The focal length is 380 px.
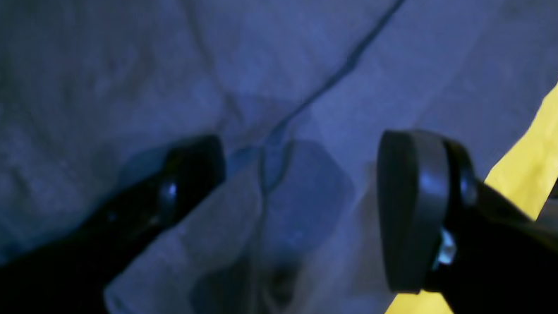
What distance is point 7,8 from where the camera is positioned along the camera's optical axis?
0.086 m

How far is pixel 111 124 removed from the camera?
10.4cm

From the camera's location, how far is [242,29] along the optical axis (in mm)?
135

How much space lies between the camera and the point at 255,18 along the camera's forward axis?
13.8 centimetres

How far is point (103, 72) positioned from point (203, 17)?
37 millimetres

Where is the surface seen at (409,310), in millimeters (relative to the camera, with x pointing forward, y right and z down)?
(216, 77, 90)

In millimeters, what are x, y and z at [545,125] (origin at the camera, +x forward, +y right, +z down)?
(371, 272, -32)

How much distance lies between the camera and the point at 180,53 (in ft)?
0.403

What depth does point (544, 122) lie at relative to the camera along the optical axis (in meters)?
0.367

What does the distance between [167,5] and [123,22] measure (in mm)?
15

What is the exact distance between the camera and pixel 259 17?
138mm

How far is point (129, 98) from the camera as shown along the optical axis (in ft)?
0.363

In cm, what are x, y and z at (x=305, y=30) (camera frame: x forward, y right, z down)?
(14.2, 1.0, -4.6)

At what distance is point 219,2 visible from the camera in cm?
13.0
